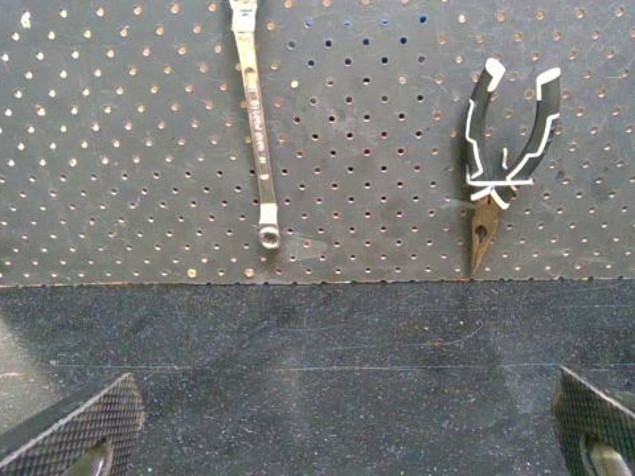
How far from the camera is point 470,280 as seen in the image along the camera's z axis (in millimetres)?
370

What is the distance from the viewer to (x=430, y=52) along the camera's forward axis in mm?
292

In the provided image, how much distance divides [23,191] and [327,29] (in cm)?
27.9

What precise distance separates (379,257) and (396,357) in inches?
3.71

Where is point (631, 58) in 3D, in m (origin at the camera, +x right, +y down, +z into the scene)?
(0.217, -0.124, 0.284)

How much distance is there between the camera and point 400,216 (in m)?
0.348

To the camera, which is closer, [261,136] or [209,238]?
[261,136]

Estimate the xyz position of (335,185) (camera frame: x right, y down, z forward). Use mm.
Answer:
(15, -41, 340)

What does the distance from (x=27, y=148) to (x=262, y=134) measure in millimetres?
191

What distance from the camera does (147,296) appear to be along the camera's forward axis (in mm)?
382

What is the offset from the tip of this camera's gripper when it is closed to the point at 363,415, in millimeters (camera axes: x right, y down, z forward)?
(24, 74, 167)

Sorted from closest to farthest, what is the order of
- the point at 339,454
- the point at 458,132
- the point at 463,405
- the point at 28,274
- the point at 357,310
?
the point at 339,454 → the point at 463,405 → the point at 458,132 → the point at 357,310 → the point at 28,274

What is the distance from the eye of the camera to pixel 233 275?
385 millimetres

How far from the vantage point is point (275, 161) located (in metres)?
0.336

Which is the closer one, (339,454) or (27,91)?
(339,454)

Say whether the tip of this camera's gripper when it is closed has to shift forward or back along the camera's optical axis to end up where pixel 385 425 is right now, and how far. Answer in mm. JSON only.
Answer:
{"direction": "forward", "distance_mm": 159}

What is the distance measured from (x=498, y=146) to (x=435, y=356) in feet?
0.534

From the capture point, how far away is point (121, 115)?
12.89 inches

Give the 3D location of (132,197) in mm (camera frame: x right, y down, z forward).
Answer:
(-151, -33, 358)

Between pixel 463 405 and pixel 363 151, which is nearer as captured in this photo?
pixel 463 405

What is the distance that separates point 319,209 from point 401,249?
0.078 m

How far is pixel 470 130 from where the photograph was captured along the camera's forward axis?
294mm

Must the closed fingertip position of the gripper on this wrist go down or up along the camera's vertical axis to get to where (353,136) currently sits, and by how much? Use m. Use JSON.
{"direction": "up", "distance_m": 0.112}

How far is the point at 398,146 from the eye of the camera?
323 mm

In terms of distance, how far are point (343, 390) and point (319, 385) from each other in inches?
0.65

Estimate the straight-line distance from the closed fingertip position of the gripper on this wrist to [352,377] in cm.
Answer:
20.2

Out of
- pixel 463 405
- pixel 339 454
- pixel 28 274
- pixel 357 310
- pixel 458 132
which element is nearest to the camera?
pixel 339 454
